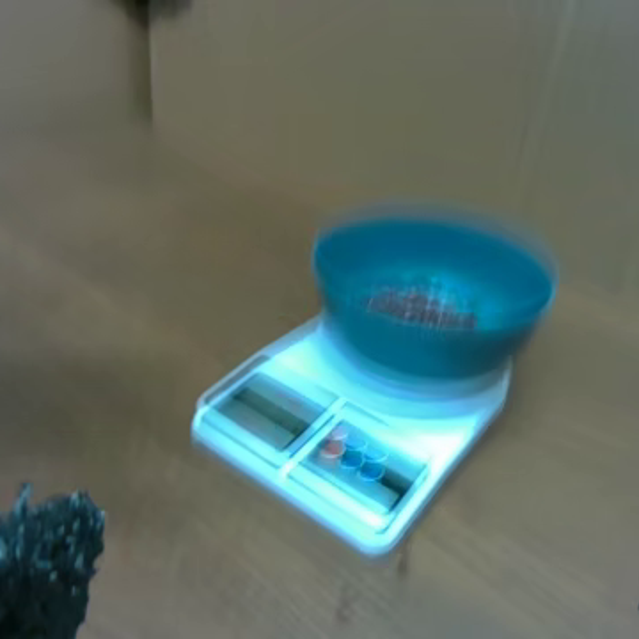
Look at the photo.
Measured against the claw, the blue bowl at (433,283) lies right.
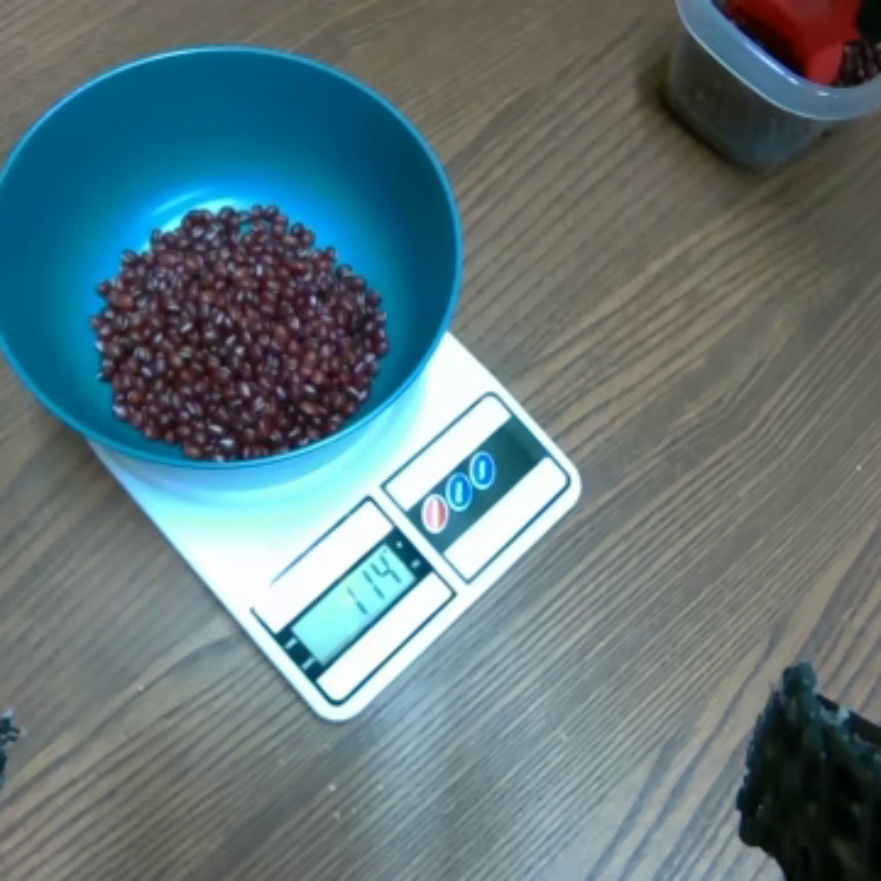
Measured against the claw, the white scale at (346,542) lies left.
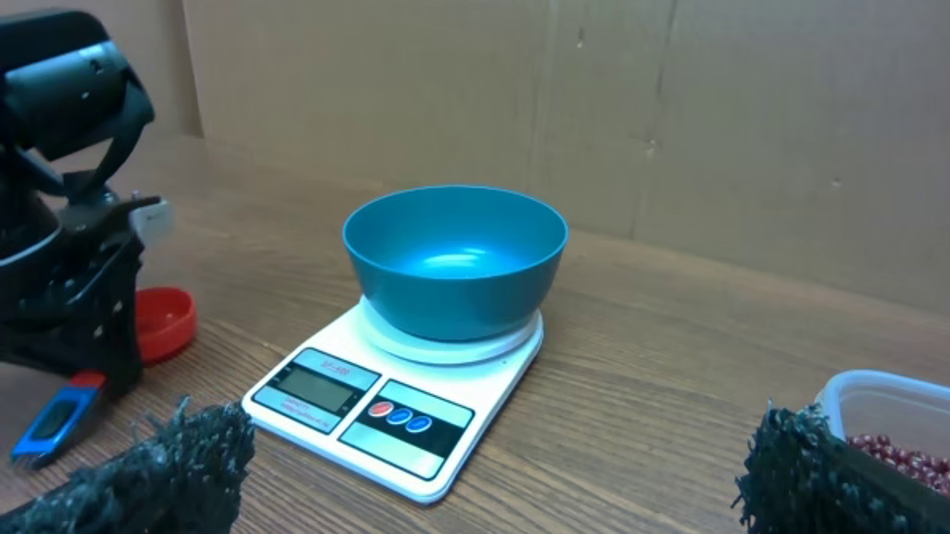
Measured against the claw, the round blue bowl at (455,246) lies left.
